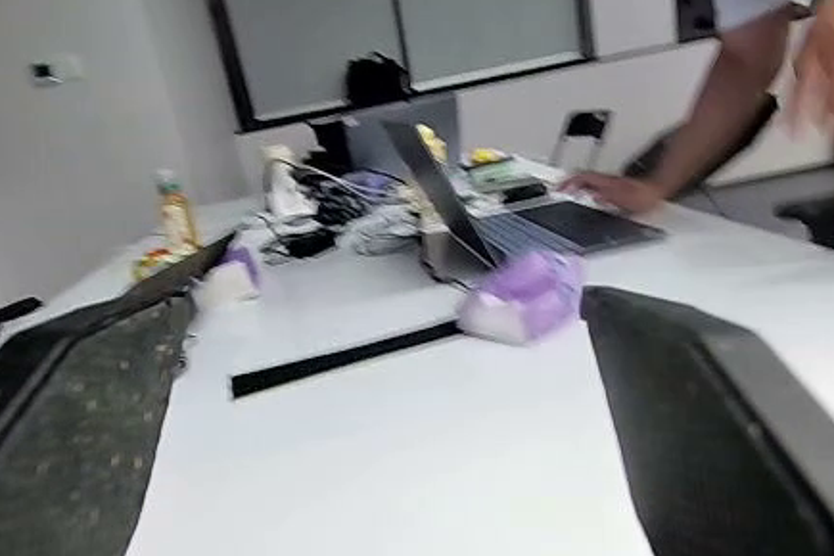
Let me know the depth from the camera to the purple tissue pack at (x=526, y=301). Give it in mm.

583 millimeters

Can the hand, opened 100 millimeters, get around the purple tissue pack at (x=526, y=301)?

yep

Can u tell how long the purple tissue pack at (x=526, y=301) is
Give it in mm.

143 millimeters

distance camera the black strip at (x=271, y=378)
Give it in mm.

619 millimeters

